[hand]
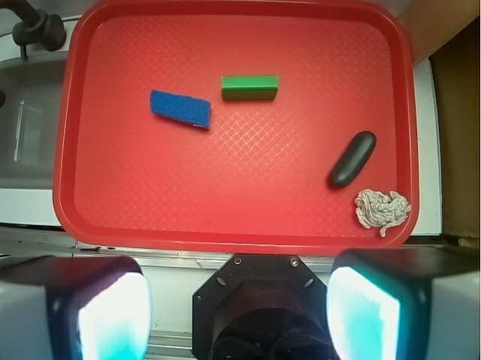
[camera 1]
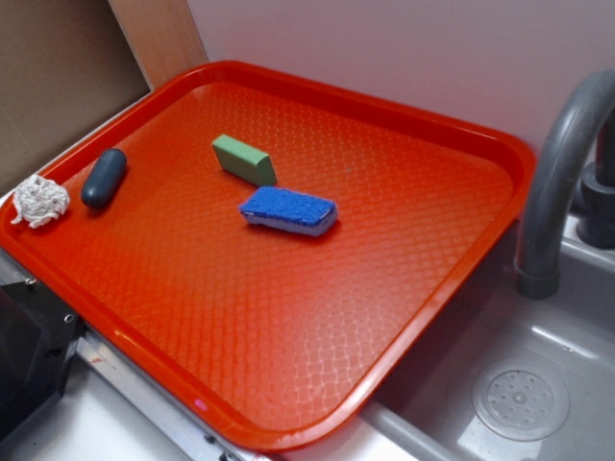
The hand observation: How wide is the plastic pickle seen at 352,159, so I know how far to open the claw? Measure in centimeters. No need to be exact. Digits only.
3

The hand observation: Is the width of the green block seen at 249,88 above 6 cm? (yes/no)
no

